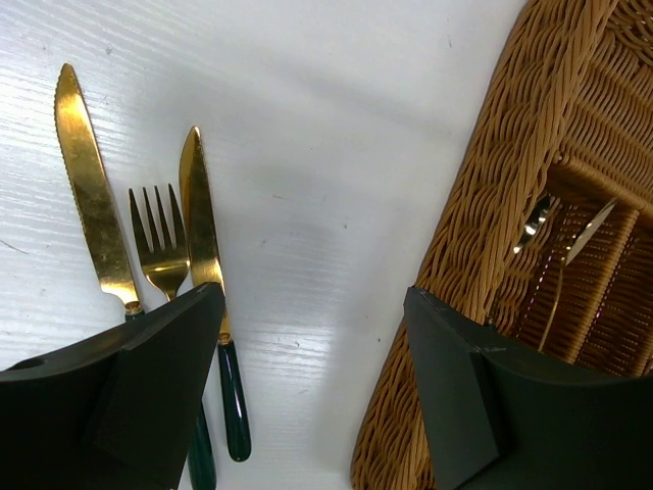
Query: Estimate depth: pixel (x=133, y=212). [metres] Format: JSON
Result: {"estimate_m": 0.194}
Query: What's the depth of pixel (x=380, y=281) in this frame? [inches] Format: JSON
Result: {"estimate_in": 10.2}
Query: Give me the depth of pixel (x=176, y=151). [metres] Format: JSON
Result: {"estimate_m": 0.195}
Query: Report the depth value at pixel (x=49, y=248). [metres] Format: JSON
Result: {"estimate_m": 0.184}
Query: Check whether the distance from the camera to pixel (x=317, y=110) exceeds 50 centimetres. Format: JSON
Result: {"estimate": false}
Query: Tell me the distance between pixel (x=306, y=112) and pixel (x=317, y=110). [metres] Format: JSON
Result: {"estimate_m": 0.007}
